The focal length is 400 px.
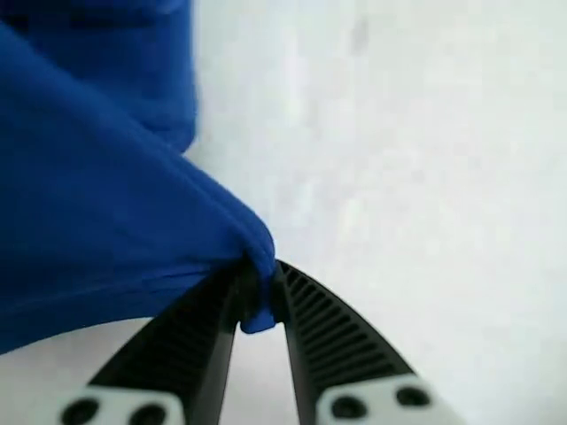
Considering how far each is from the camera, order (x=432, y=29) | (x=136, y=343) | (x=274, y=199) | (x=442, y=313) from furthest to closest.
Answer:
(x=442, y=313) > (x=274, y=199) > (x=432, y=29) > (x=136, y=343)

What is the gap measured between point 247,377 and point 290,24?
0.541ft

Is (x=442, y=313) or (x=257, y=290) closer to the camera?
(x=257, y=290)

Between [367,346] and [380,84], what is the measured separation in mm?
86

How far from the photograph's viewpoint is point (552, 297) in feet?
0.615

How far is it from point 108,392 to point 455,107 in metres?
0.132

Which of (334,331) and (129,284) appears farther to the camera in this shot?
(129,284)

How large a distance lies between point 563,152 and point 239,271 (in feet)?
0.420

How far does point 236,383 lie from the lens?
0.677 ft

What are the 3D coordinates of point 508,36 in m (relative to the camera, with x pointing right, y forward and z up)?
(0.072, 0.128, 0.056)

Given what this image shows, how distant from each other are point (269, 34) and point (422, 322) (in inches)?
5.71

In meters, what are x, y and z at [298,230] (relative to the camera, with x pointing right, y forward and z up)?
(0.006, 0.162, -0.007)

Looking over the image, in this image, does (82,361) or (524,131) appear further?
(82,361)

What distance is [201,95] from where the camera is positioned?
132 millimetres

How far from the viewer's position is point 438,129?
5.62 inches

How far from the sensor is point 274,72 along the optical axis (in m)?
0.129

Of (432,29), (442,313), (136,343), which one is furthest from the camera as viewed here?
(442,313)

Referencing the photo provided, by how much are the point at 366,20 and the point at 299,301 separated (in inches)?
3.41

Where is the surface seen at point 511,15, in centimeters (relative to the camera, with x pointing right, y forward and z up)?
(7.1, 12.4, 6.1)

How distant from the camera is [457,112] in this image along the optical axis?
14.0 cm

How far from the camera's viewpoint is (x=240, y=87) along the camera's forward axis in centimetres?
13.2

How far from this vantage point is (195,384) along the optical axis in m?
0.080

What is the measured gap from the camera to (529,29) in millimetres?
127
